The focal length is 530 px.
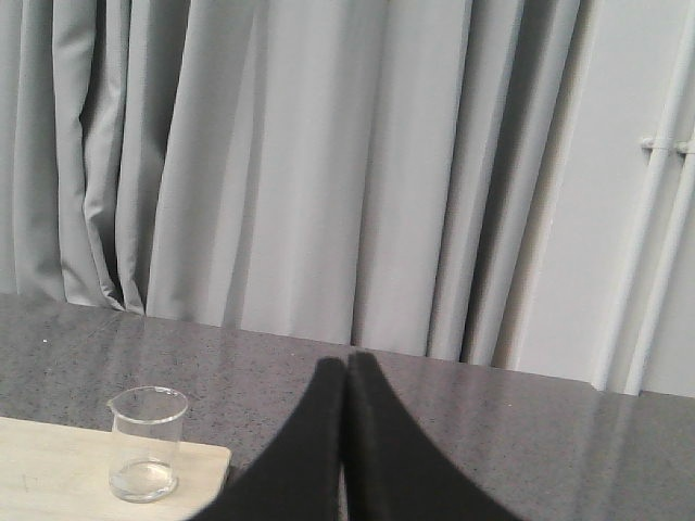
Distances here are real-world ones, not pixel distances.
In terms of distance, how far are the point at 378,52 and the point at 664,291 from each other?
511mm

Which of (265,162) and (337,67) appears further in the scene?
(265,162)

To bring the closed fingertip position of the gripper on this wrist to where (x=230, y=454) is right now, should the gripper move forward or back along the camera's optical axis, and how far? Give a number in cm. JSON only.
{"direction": "forward", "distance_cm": 30.8}

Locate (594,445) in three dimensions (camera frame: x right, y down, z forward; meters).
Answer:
(0.265, 0.214, 0.585)

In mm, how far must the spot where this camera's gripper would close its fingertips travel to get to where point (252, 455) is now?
384

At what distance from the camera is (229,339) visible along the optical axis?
0.714 meters

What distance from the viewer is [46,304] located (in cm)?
72.9

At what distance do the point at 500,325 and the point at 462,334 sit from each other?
0.188ft

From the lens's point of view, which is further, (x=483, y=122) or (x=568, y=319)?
(x=568, y=319)

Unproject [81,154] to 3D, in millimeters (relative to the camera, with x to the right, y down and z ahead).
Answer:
(-352, -124, 700)

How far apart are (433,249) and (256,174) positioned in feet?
0.897

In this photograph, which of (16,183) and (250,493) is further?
(16,183)

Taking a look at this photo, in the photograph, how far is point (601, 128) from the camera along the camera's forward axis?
0.715 m

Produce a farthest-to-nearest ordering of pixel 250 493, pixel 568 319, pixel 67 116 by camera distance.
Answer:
pixel 568 319, pixel 67 116, pixel 250 493

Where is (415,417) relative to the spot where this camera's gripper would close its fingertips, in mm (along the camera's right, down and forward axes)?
(69, 152, 464)

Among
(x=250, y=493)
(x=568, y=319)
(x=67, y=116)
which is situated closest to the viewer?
(x=250, y=493)

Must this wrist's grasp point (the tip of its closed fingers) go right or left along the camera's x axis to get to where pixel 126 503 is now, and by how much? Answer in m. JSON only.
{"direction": "left", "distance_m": 0.148}

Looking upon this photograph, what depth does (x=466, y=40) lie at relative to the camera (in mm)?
685

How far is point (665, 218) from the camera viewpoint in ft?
2.390

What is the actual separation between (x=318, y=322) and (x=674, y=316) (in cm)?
50.5

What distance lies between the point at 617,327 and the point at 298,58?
58.0 cm

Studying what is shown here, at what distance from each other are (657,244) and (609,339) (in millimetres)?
146

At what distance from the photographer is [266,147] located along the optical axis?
2.478 feet

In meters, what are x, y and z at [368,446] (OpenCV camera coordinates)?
(0.003, 0.029, 0.078)

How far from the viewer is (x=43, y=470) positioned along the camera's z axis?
371 millimetres

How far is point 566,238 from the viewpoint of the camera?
742 mm

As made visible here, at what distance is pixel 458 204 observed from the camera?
73.4cm
